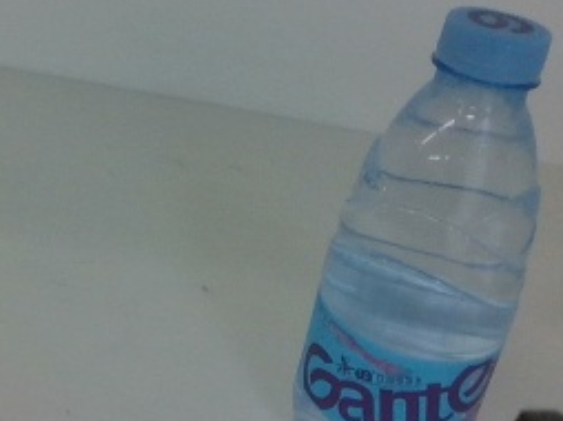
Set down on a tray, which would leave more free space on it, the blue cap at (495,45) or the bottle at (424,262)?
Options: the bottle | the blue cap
the blue cap
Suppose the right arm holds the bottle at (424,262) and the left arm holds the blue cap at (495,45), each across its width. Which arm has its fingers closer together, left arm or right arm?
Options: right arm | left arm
left arm
